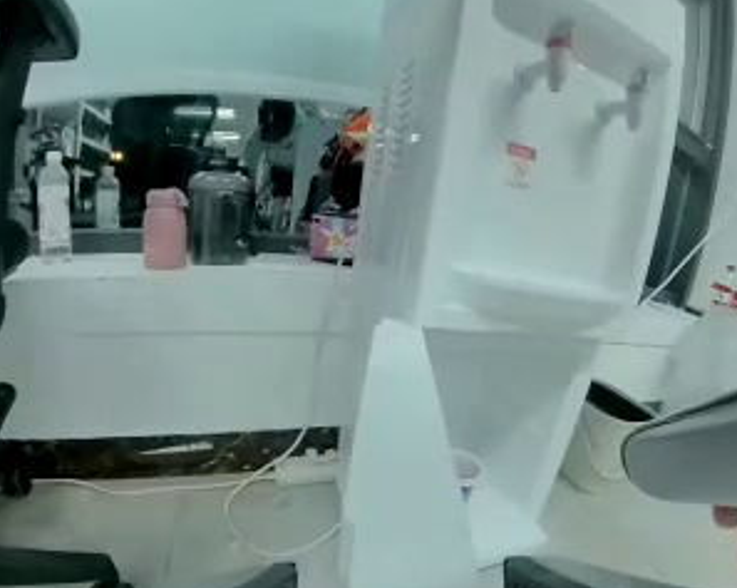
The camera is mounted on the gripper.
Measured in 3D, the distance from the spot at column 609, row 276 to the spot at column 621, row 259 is 25 millimetres.
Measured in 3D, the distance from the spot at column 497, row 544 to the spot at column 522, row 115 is 545 millimetres.
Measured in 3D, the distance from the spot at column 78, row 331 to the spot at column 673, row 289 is 1938 millimetres.
